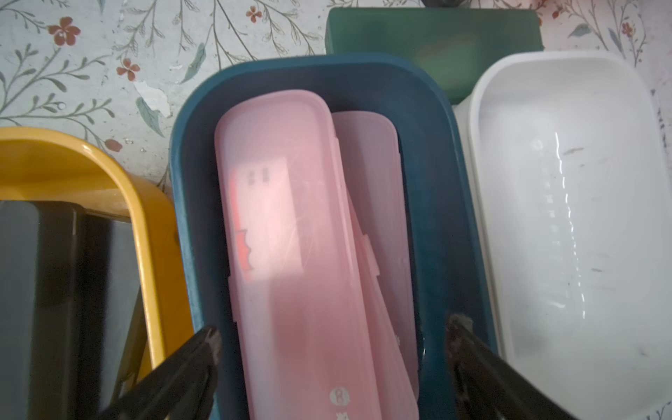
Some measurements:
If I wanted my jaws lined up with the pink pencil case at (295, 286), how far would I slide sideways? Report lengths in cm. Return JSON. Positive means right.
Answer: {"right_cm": -2.3}
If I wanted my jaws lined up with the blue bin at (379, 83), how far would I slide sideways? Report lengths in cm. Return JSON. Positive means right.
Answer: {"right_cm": 2.9}
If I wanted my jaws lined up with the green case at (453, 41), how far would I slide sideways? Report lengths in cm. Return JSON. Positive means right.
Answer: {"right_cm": 10.6}
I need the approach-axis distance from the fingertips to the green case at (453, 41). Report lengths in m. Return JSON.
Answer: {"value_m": 0.188}
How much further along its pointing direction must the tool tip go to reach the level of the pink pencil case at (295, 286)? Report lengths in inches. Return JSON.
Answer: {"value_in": 1.5}
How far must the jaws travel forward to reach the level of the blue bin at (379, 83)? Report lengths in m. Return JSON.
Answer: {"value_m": 0.111}
